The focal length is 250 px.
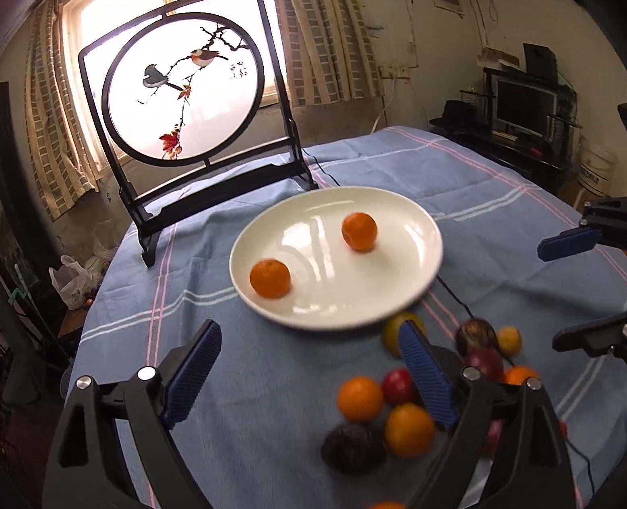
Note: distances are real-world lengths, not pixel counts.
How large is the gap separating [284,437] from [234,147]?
1.123 meters

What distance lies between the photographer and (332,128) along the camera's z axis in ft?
3.612

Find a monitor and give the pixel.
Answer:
[522, 106]

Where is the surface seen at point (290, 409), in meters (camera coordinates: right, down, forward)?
(-0.018, 0.126, 0.173)

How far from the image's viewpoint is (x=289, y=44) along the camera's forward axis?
28.25 inches

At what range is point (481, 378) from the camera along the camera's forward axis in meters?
0.062

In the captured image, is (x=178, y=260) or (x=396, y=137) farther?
(x=396, y=137)

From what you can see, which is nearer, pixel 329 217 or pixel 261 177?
pixel 329 217

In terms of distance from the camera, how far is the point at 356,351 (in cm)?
20.7

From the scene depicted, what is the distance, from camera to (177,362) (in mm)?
74

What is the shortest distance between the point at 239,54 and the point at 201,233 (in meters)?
0.338

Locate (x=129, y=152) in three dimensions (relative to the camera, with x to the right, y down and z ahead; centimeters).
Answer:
(-31.7, -17.8, 31.4)

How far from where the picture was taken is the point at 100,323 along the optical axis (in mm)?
266

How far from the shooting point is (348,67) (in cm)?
80.5

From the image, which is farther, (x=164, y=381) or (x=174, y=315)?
(x=174, y=315)

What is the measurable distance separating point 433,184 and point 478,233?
6.36 inches

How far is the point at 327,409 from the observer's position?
0.168 metres

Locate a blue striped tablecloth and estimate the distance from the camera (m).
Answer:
[252, 395], 0.185 m

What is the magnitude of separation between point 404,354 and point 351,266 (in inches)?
7.37

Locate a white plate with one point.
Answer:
[413,230]
